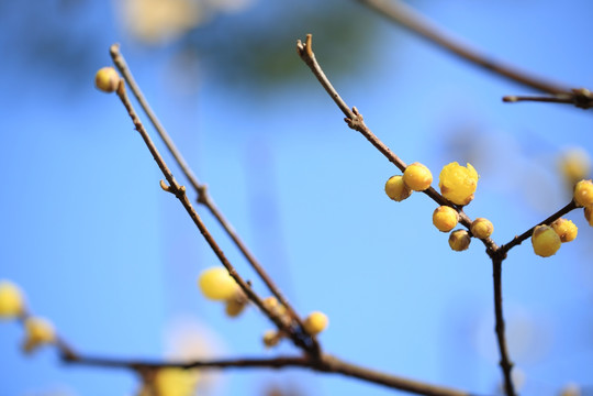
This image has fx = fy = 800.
**Find the distance between the yellow flower bud at (458,183) and the brown twig at (200,187). Answer in millimetres. Roughly is fine. Write numbers in words.**
seventy-six millimetres

**Work out how far the yellow flower bud at (458,183) is from the camera's viewpoint. Answer in millimetres. Roughly is fine. Write numbers in words.**
two hundred fourteen millimetres

**The yellow flower bud at (458,183) less wide than 30 millimetres?**
yes

**real length of the brown twig at (200,187), in millimetres? Roughly is fine. Write numbers in words.**
one hundred five millimetres

**How far is the brown twig at (200,187) from me, looking through this camera, in millimetres? Roughly is fine. Write numbers in words.**
two hundred thirty-nine millimetres

